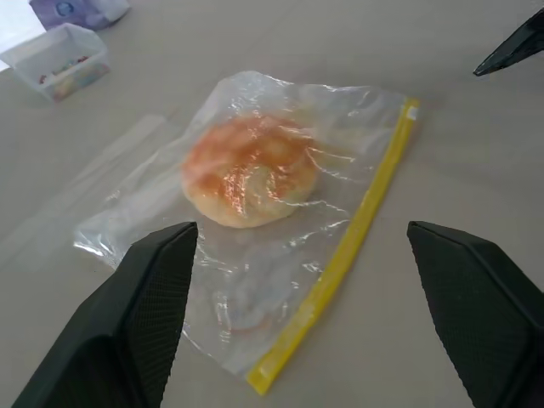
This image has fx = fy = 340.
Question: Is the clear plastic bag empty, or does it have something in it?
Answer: It has something in it

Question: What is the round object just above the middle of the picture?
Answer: It is a golden-brown bun, or something that looks like one.

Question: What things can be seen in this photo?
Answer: There is a clear bag with a yellow strip holding a bun, a small see-through container with colourful bits in it, part of a purple item, a dark pointed object and two black gripper fingers.

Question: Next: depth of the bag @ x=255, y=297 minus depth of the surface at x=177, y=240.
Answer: Roughly 94 mm.

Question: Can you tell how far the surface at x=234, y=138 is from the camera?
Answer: 226 mm from the camera.

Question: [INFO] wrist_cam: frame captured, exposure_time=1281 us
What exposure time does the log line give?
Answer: 1281 us

